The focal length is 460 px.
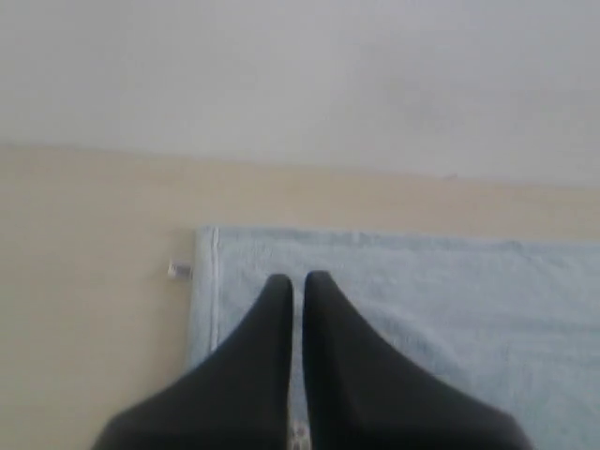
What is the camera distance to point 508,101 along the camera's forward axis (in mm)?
669

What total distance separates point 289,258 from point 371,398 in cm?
40.1

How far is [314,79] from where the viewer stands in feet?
2.054

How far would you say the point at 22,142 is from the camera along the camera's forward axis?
634mm

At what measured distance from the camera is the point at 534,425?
328 mm

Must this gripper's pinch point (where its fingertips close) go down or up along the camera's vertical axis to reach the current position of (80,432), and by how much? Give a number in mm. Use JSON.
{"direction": "down", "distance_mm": 107}

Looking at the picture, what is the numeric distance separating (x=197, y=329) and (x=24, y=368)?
0.118 metres

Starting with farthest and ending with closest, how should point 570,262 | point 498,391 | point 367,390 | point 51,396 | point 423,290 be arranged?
1. point 570,262
2. point 423,290
3. point 498,391
4. point 51,396
5. point 367,390

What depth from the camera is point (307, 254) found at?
472mm

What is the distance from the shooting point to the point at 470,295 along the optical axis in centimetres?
44.8

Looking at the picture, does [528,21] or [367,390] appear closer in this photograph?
[367,390]

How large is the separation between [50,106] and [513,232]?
0.619 metres

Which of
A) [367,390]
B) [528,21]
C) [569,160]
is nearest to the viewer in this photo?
[367,390]

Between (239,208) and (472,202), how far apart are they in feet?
1.087

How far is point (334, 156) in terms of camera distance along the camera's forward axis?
2.258 feet

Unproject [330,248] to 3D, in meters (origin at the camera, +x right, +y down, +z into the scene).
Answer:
(0.034, 0.048, 0.487)

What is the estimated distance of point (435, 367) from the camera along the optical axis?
0.361 metres

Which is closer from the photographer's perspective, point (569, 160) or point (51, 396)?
point (51, 396)

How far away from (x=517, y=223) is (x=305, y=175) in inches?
11.41

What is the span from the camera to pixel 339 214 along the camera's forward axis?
0.570 metres

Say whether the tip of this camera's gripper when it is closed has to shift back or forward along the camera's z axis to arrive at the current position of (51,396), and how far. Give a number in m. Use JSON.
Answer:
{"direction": "forward", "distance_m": 0.184}

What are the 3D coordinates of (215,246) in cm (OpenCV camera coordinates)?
(-8.4, 4.3, 46.7)

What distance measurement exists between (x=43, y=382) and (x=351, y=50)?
50.2 centimetres

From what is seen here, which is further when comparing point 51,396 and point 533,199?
point 533,199

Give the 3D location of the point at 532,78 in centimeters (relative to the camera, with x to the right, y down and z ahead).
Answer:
(32.8, -17.6, 65.4)

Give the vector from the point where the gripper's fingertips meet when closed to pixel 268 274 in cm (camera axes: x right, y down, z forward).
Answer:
(-2.9, 3.4, 31.4)

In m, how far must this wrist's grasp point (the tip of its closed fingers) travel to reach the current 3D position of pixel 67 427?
0.243
